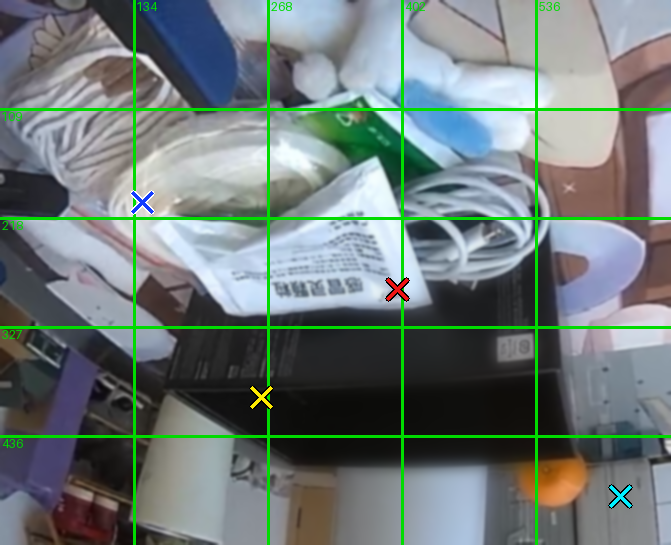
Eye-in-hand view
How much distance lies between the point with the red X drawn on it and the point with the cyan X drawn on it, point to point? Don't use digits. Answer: one thousand eight hundred fifty-nine millimetres
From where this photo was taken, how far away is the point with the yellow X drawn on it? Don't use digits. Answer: two hundred ninety-seven millimetres
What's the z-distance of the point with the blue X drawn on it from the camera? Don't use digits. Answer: one hundred seventy-nine millimetres
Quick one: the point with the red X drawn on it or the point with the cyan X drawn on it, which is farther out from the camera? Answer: the point with the cyan X drawn on it
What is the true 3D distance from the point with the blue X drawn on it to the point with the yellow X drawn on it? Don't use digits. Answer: one hundred fifty-four millimetres
